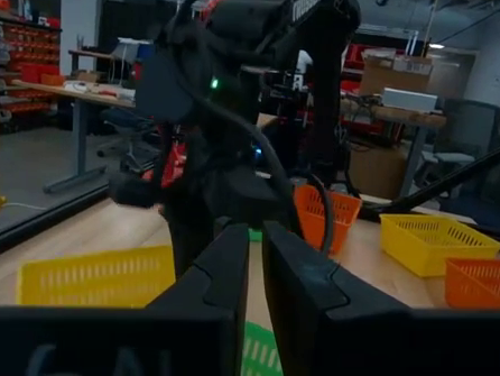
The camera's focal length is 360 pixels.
remaining TCP advance to the green basket at (261, 358)?
To be level with the green basket at (261, 358), the gripper must still advance 0.126 m.
The green basket at (261, 358), left or right of the fingertips, and how much?
Measured sideways from the fingers, the position of the green basket at (261, 358) is 0.016 m right.
My hand camera: how far up or down to the green basket at (261, 358) from my aim?
The up/down move of the end effector in its own frame that lines it up with the green basket at (261, 358) is 0.179 m down.
